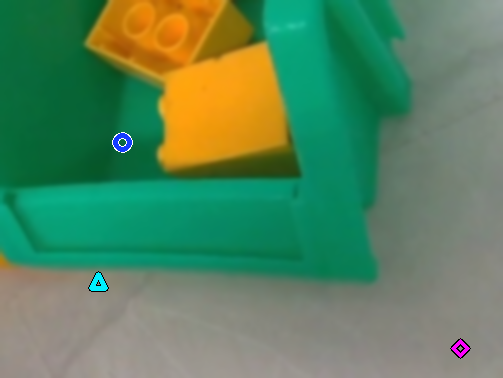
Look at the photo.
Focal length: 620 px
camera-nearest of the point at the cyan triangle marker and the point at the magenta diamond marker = The point at the magenta diamond marker
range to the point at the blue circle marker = 0.228 metres
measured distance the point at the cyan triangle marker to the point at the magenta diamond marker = 0.128 metres
